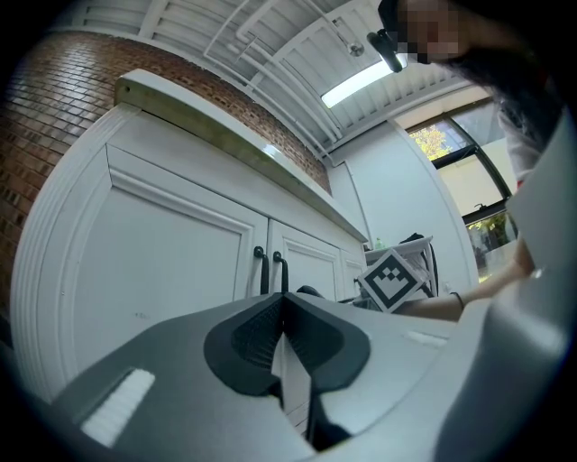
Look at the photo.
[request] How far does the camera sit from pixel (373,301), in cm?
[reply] It's about 14.7 cm away.
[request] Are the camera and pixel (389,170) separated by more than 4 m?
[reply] nope
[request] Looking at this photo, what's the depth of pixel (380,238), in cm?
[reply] I'd say 131.8 cm.
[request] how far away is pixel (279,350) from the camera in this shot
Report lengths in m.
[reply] Maybe 0.177 m.
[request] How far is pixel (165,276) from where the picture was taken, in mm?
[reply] Its depth is about 116 mm.
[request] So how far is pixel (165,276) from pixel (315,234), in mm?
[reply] Close to 322 mm.
